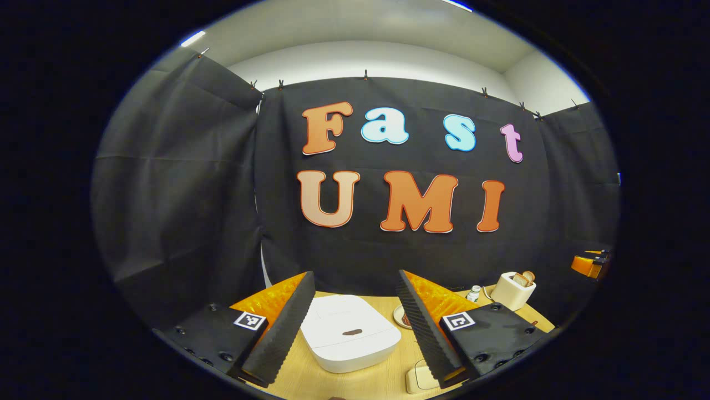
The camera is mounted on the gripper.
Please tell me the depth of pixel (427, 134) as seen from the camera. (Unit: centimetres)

72.4 cm

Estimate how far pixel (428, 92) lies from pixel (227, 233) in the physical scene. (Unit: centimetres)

127.5 cm

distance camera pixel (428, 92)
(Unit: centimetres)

70.4 cm

